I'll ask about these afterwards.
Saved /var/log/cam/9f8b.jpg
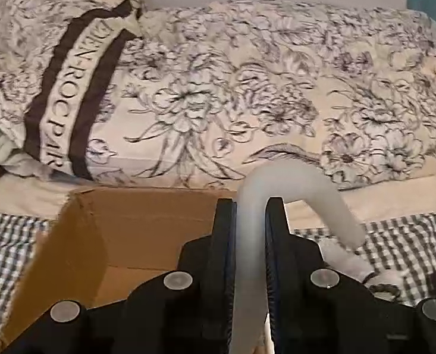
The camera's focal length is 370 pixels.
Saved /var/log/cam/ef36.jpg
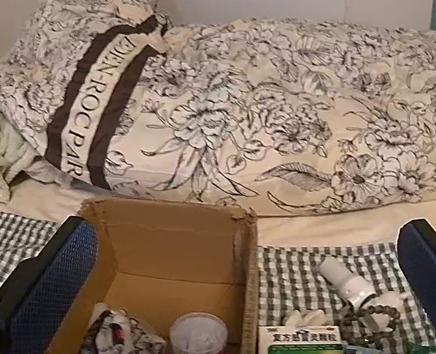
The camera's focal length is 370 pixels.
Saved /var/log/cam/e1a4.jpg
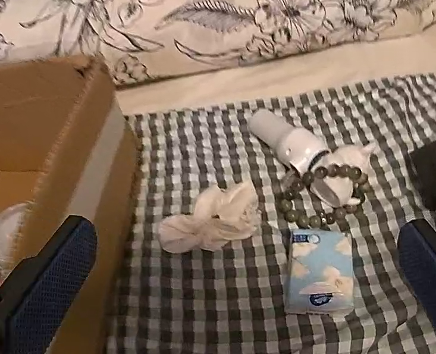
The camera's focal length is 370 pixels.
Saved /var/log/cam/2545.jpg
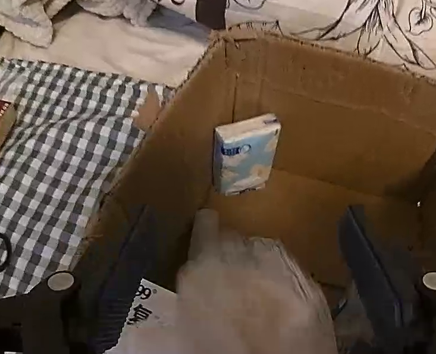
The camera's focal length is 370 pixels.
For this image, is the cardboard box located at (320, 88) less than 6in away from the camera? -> No
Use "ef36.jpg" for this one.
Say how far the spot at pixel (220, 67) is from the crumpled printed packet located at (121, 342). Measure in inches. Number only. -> 21.5
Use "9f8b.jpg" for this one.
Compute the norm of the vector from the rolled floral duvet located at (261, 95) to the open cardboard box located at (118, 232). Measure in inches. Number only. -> 13.5
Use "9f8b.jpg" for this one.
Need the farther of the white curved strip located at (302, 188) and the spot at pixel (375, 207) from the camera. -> spot at pixel (375, 207)
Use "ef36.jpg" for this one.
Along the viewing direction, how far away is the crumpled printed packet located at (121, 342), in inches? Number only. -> 15.0
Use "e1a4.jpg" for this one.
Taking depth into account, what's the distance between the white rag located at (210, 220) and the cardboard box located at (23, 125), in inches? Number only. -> 9.1
